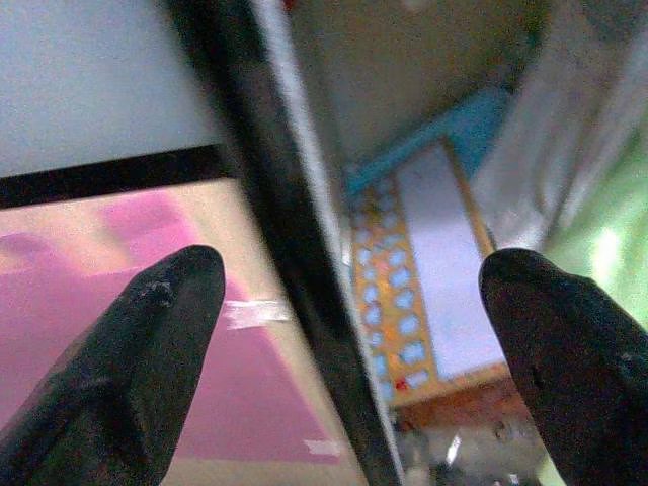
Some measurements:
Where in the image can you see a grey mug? I can't tell, because I don't see any grey mug.
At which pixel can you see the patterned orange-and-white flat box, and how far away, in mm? (x=425, y=273), 547 millimeters
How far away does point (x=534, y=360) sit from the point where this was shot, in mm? 78 millimeters
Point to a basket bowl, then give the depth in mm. I can't find the basket bowl in this picture.
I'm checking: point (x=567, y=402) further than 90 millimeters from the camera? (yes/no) no
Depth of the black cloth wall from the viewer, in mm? I don't see the black cloth wall anywhere in the frame.
